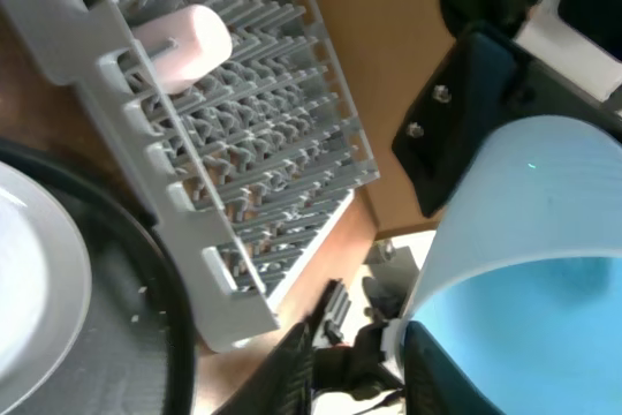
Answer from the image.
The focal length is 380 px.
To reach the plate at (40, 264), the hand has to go left.
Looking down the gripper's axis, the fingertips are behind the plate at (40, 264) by 6.8 in.
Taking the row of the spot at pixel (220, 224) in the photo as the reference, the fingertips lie below it.
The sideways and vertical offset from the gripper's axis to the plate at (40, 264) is 9.9 in left and 3.8 in down.
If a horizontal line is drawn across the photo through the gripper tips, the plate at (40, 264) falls above it.
